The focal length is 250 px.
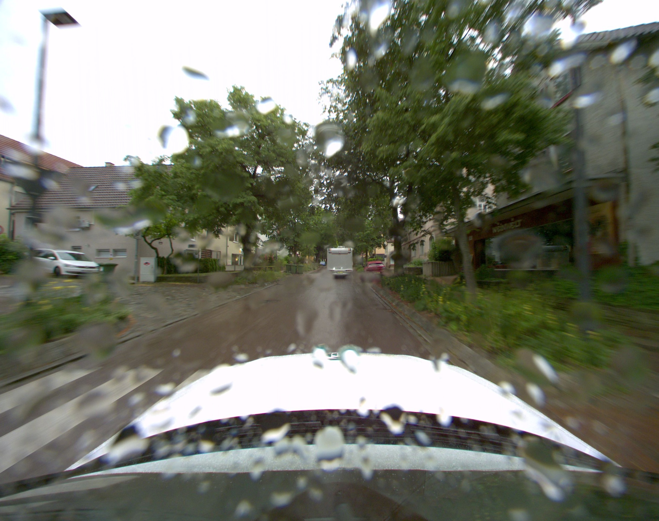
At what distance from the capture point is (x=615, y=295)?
5.87 metres

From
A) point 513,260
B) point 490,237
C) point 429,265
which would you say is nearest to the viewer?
point 513,260

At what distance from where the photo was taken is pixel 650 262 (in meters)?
7.10

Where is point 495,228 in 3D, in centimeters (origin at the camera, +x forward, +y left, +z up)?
(1352, -887, 167)

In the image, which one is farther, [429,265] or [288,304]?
[429,265]

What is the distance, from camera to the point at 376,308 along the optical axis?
26.4 ft

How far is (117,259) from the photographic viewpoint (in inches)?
714

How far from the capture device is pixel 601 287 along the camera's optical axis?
20.6 feet

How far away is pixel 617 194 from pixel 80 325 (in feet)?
46.3

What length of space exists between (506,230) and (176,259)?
893 inches

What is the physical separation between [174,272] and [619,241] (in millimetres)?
24412

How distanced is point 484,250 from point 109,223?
2337 cm

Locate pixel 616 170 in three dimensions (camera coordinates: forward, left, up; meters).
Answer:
(7.55, -8.64, 2.67)

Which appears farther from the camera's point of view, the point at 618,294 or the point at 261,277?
the point at 261,277

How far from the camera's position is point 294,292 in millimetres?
11955

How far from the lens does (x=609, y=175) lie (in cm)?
761

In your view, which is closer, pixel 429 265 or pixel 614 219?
pixel 614 219

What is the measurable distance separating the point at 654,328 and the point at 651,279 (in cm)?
199

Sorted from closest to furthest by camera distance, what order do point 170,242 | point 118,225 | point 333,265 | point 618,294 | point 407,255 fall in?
point 618,294, point 118,225, point 170,242, point 333,265, point 407,255

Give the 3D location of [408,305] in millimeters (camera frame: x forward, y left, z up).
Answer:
(7417, -2229, -1390)

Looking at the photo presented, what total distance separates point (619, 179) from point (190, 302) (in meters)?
14.8

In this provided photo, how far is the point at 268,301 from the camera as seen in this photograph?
9436 millimetres

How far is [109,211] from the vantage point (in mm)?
18316
